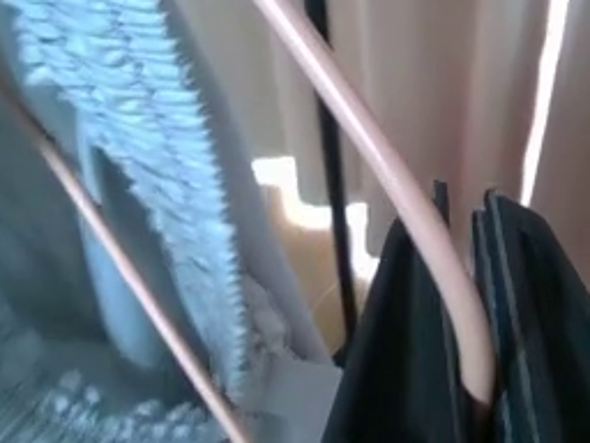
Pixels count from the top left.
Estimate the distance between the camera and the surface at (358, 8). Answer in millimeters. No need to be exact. 846 mm
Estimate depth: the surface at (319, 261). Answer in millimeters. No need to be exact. 1261 mm
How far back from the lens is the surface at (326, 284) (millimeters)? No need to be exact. 1236 mm
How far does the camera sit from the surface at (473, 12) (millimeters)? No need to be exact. 740 mm
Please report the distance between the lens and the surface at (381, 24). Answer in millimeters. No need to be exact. 831 mm
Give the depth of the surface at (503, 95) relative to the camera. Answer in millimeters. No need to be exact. 810 mm
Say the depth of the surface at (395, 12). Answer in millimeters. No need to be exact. 802 mm
